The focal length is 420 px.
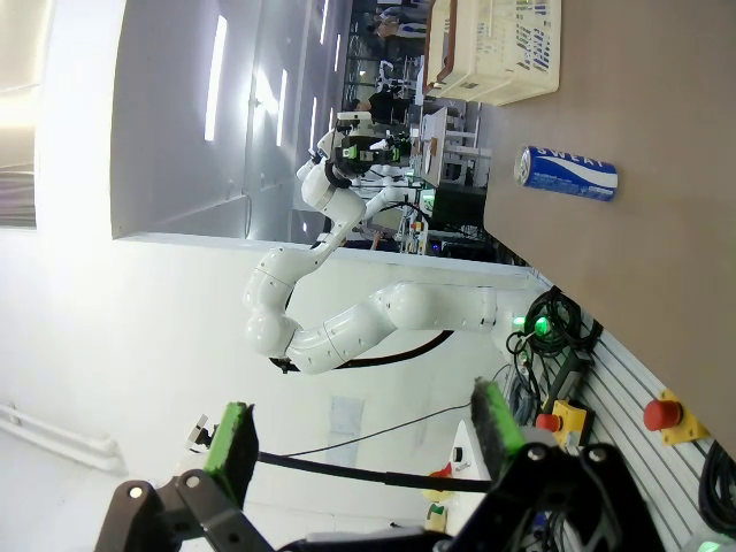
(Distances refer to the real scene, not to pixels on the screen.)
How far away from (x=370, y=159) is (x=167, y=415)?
2.025 m

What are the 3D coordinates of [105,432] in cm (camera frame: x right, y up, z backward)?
(-175.7, -100.0, -223.5)

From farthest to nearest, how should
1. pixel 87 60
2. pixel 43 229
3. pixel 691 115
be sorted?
pixel 43 229
pixel 87 60
pixel 691 115

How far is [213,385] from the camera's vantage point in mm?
2095

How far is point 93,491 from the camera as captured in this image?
2.100 metres

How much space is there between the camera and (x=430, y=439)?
2.221 meters

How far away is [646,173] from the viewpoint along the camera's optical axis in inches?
15.45

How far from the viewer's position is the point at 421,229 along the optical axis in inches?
118.51

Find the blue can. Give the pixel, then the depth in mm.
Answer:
(566,173), 459 mm

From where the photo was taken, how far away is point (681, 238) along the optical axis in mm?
333

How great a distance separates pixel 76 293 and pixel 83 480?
1.378 metres

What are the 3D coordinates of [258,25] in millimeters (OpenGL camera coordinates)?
(-1008, 2371, -3178)

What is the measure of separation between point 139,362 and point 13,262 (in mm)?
1097

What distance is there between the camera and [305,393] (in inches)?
83.24

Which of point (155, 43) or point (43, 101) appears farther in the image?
point (155, 43)

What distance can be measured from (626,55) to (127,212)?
2269mm

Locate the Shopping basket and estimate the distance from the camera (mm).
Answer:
(500, 52), 607 mm

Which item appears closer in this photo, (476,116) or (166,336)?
(166,336)

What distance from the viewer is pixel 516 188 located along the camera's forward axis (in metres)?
0.846
